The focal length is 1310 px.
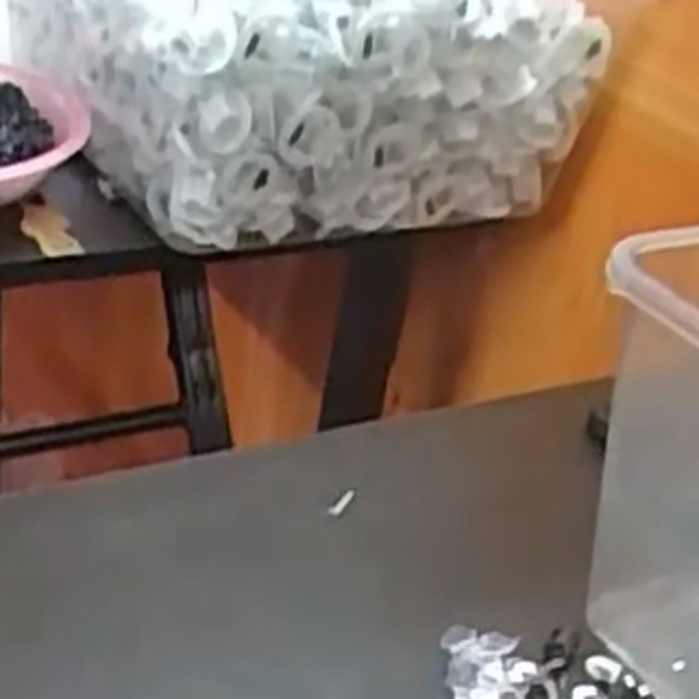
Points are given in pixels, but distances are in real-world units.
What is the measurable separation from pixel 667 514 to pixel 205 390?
1.489ft

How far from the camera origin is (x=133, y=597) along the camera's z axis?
466mm

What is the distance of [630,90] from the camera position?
0.753 metres

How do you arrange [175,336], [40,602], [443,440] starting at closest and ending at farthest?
[40,602] < [443,440] < [175,336]

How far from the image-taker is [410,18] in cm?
66.7

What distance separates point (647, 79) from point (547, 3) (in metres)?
0.072

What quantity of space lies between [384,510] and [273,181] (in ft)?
0.732

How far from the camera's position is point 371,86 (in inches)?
26.60

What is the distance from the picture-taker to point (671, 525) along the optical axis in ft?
1.629

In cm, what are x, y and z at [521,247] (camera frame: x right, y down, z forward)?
(11.3, -6.6, 89.1)

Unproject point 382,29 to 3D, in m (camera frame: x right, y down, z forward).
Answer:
(0.015, -0.153, 0.655)

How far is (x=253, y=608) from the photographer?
1.525 ft

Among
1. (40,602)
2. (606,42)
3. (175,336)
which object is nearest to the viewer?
(40,602)

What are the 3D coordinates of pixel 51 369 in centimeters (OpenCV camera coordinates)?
(-30.3, 1.9, 132.3)

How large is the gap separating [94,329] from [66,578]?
790mm

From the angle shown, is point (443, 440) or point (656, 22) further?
point (656, 22)

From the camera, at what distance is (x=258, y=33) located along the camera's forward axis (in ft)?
2.026

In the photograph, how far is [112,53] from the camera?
69.8cm

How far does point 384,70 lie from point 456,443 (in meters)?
0.213

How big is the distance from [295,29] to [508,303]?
0.352 metres

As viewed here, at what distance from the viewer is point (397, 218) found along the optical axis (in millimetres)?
743

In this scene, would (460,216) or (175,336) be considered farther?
(175,336)

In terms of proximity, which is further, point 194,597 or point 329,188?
point 329,188
